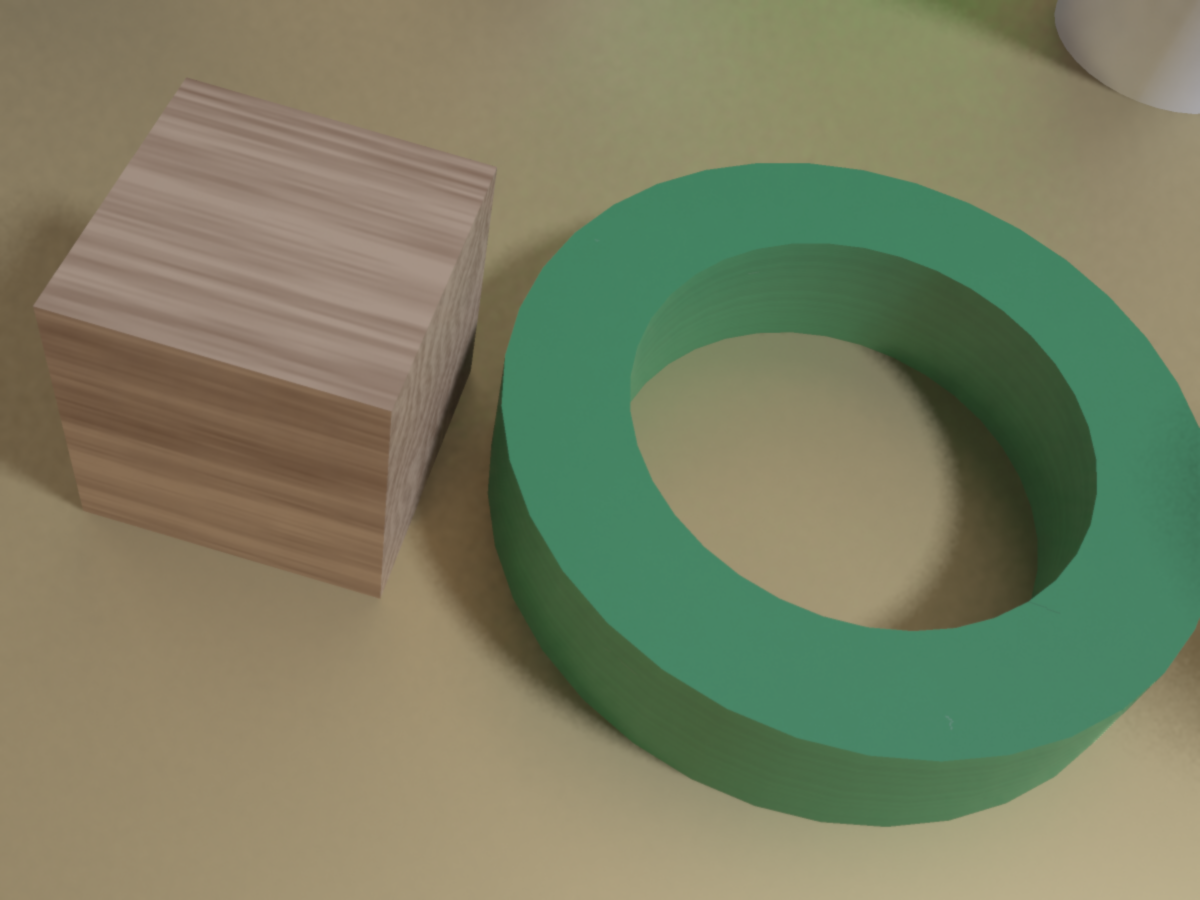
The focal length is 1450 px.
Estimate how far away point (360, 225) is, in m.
0.204
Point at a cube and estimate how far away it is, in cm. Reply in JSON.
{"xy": [269, 333], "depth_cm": 19.0}
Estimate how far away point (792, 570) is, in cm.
24.0
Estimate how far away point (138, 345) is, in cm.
18.8
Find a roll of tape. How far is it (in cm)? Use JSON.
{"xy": [767, 659], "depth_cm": 20.1}
